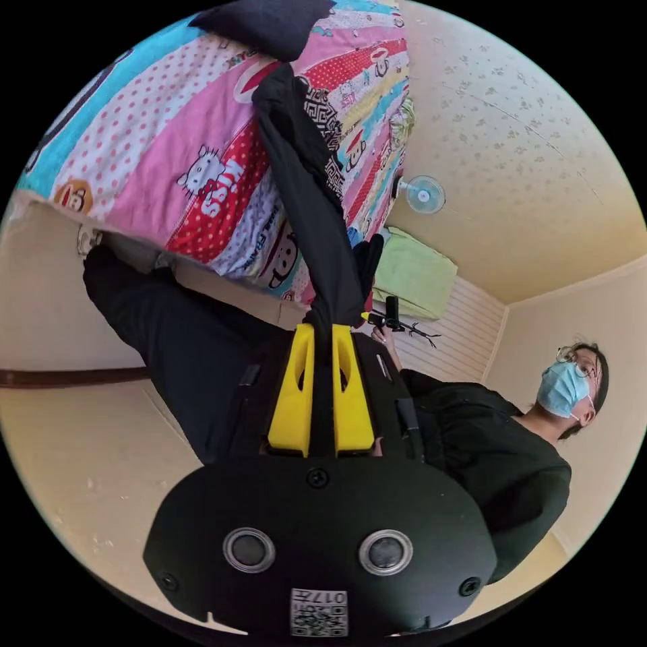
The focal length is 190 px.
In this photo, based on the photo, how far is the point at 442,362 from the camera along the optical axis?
2374 mm

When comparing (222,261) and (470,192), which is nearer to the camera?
(222,261)

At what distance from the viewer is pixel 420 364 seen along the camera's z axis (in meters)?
2.424

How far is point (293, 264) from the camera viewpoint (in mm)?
514

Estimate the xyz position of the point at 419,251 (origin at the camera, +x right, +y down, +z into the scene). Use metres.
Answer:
(1.171, -0.990, 2.102)

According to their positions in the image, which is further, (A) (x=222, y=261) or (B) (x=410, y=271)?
(B) (x=410, y=271)

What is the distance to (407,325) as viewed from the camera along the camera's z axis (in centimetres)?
229.7

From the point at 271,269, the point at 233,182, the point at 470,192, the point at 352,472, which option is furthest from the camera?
the point at 470,192

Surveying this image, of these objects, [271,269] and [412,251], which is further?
[412,251]

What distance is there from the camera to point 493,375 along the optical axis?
2.111 metres

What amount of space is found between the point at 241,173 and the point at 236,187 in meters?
0.025

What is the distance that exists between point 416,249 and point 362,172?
179.4 cm

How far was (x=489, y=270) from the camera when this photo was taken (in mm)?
1818

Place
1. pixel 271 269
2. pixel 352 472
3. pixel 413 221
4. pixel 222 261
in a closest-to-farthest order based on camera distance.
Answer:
pixel 352 472 < pixel 222 261 < pixel 271 269 < pixel 413 221

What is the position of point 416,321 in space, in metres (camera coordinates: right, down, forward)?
(1.197, -0.120, 2.369)

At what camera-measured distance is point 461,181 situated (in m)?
0.989

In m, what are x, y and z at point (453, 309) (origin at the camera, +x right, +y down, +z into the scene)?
(1.817, -0.300, 2.345)

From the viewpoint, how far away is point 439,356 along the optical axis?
7.802ft

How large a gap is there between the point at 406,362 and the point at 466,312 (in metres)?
1.196

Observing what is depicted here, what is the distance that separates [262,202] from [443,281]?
8.065 ft

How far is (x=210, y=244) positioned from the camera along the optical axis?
0.256 meters

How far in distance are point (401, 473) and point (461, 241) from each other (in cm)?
244.9

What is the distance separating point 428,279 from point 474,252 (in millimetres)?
674
